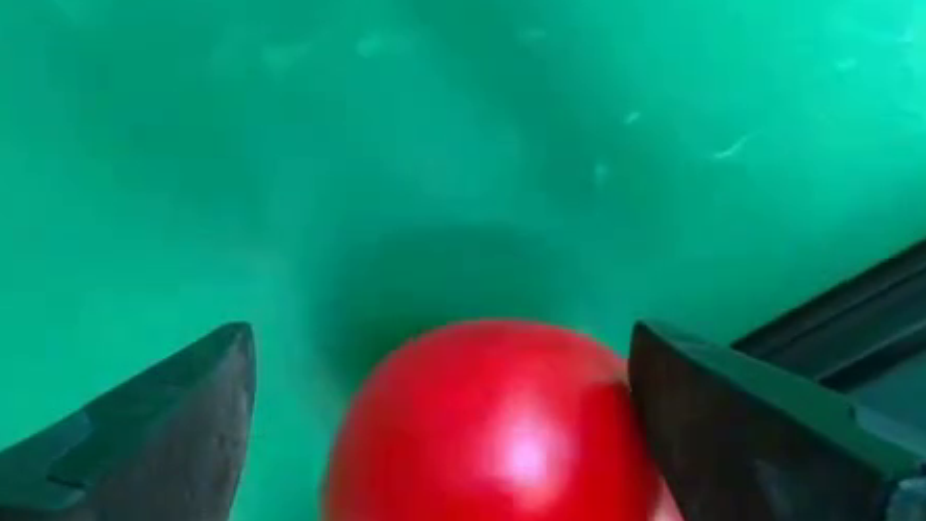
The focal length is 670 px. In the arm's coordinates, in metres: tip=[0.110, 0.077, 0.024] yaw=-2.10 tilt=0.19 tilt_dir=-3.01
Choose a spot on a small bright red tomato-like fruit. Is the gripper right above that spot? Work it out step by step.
Small bright red tomato-like fruit: pixel (501, 511)
Where the gripper would land: (428, 243)
Error right in the picture ~ 0.003 m
Error up in the picture ~ -0.015 m
Picture right, in the arm's axes = (cos(yaw), sin(yaw)) = (cos(-2.10), sin(-2.10)) = (-0.505, -0.863)
Picture up, in the arm's axes = (-sin(yaw), cos(yaw)) = (0.863, -0.505)
Move = error right * picture right + error up * picture up = 0.003 * (-0.505, -0.863) + (-0.015) * (0.863, -0.505) = (-0.014, 0.005) m
New position = tip + move = (0.110, 0.077) + (-0.014, 0.005) = (0.096, 0.082) m
Length of the move = sqrt((-0.014)**2 + 0.005**2) = 0.015 m
Lined up (within 0.02 m)? 0.015 < 0.02, so yes
